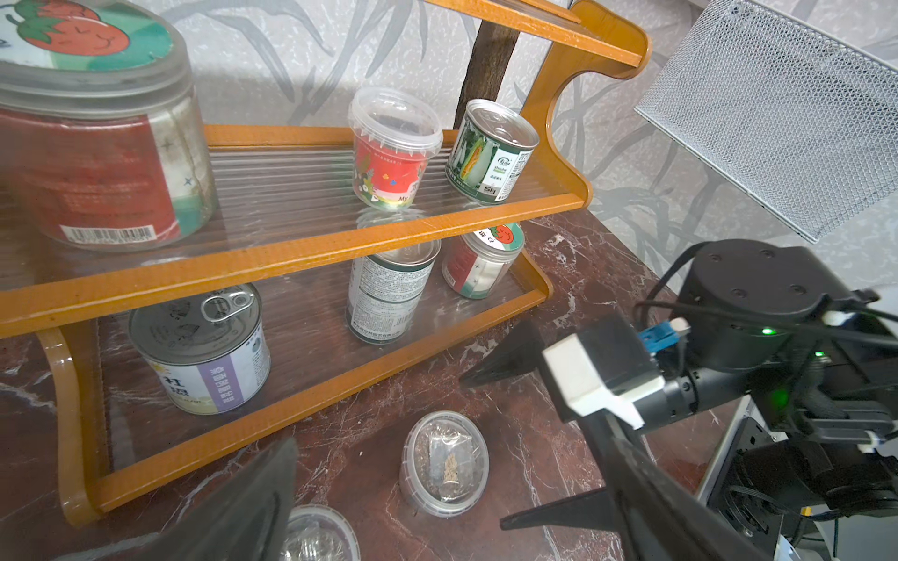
- Forward gap along the approach axis between gripper tips and the blurred tomato-lid jar at [96, 145]?
- 3.1 in
- How far laterally do the gripper fingers have to travel to be aligned with the blurred tomato-lid jar at [96, 145]?
- left 5.8 in
